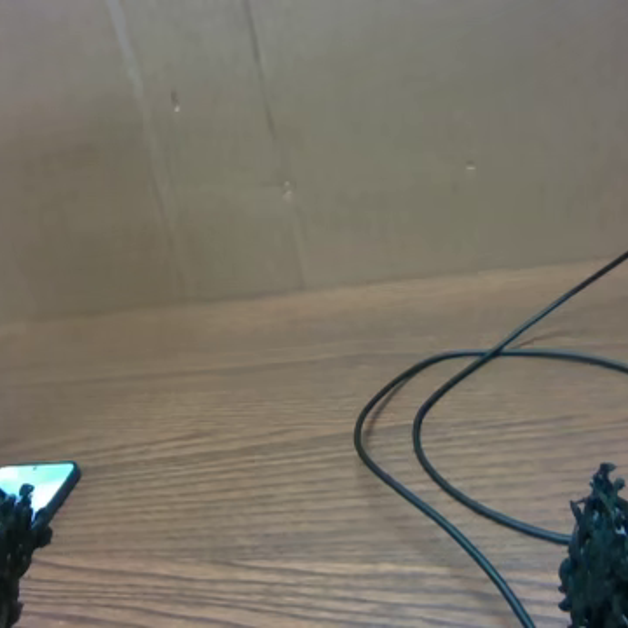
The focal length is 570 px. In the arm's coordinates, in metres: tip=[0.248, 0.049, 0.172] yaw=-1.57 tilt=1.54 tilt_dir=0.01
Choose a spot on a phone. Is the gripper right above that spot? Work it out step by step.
Phone: pixel (53, 478)
Where the gripper would land: below the image
Offset right in the image ≈ -0.230 m
Offset up in the image ≈ 0.248 m
Image right, in the arm's axes = (cos(yaw), sin(yaw)) = (cos(-1.57), sin(-1.57)) = (0.001, -1.000)
Image up, in the arm's axes = (-sin(yaw), cos(yaw)) = (1.000, 0.001)
Move = offset right · image right + offset up · image up = -0.230 · (0.001, -1.000) + 0.248 · (1.000, 0.001) = (0.248, 0.230) m
New position = tip + move = (0.248, 0.049) + (0.248, 0.230) = (0.496, 0.279) m
Length of the move = √(0.248² + 0.230²) = 0.338 m
Lined up (within 0.02 m)? 0.338 ≥ 0.02, so no
